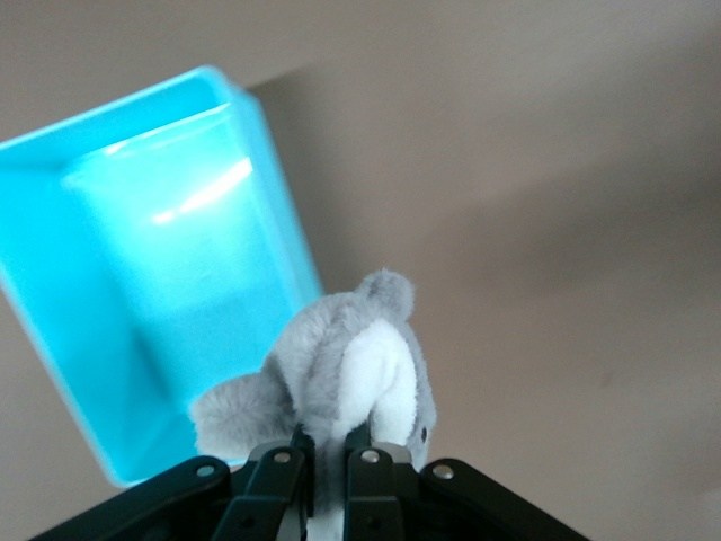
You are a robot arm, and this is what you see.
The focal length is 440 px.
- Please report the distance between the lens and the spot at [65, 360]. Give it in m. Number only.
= 0.409
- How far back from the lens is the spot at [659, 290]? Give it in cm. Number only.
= 42.6
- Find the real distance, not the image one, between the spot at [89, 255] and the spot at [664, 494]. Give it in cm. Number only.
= 69.2
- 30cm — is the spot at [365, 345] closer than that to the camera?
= yes
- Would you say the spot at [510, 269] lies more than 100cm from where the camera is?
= no
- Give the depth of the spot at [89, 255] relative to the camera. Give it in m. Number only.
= 0.457
